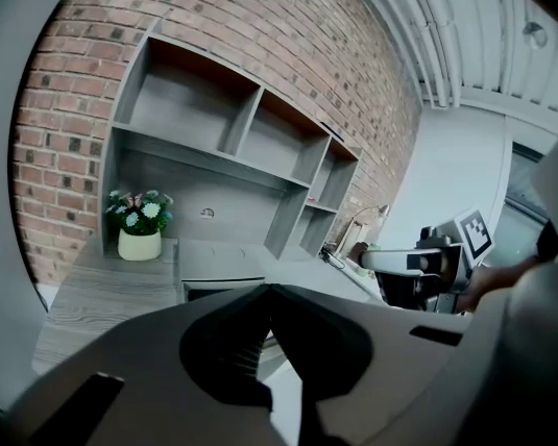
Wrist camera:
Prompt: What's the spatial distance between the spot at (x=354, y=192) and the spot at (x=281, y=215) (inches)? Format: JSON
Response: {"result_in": 25.8}

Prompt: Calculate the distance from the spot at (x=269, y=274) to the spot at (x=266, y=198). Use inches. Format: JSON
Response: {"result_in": 12.1}

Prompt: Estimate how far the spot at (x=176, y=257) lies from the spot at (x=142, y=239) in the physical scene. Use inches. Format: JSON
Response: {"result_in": 4.7}

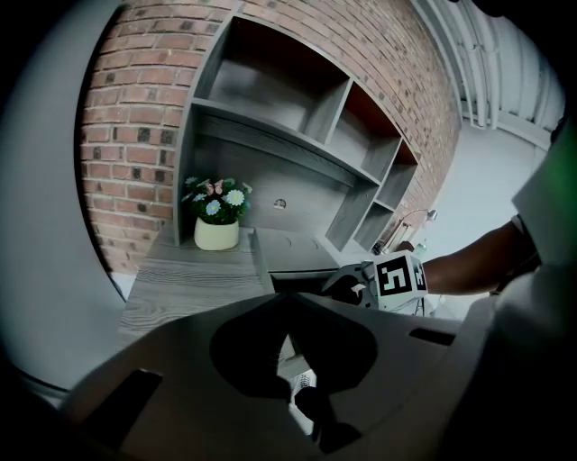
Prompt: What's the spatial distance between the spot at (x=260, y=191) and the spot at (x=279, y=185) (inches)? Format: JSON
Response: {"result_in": 2.8}

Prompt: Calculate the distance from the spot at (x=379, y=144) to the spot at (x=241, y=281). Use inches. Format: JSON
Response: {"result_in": 27.5}

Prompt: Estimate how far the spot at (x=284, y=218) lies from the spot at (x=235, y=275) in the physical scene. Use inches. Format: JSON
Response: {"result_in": 12.2}

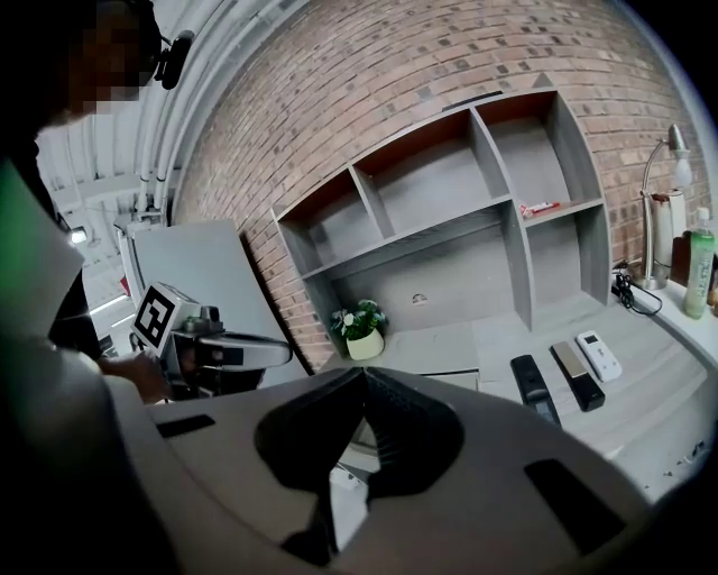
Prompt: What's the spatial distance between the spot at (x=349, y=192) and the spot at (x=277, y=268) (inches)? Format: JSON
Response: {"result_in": 20.9}

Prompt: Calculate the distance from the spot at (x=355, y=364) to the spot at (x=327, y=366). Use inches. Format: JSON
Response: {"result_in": 4.9}

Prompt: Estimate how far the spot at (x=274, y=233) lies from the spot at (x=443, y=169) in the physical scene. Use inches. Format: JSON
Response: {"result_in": 29.1}

